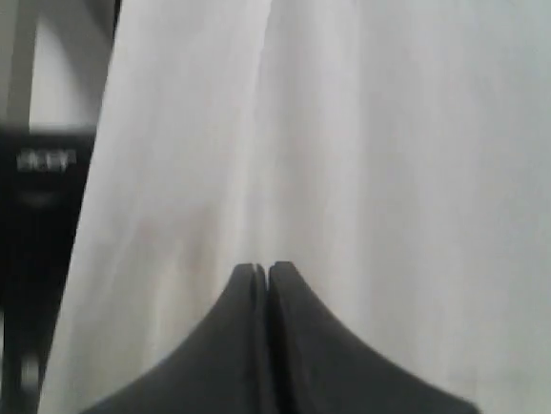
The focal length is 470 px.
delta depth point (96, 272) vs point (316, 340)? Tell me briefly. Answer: Something like 37.7 cm.
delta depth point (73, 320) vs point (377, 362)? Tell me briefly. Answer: Something like 40.2 cm.
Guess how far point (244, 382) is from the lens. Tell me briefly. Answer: About 6.6 cm.
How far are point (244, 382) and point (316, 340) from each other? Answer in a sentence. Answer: I'd say 1.8 cm.
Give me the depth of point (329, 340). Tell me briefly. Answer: Looks like 8.0 cm.
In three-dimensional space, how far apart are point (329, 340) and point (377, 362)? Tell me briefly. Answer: Roughly 1.0 cm in a straight line.
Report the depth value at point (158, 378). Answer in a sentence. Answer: Its depth is about 6.8 cm.
